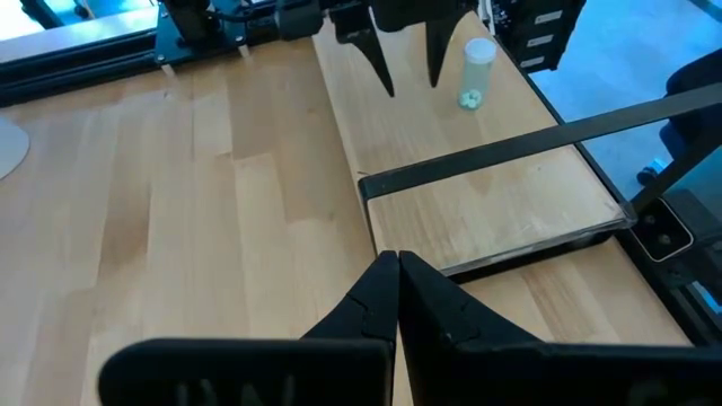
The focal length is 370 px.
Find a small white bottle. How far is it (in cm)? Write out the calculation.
Position in the image: (480, 50)
Edges: (466, 109), (483, 38)
Apparent size = sqrt((483 - 466)^2 + (109 - 38)^2) = 73 px
True size: about 6.6 cm
Distance from the camera = focal length * true size / apparent size = 370 * 6.6 / 73 = 33.5 cm
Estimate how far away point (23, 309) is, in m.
0.34
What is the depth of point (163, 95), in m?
0.48
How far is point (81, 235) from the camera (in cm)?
37.6
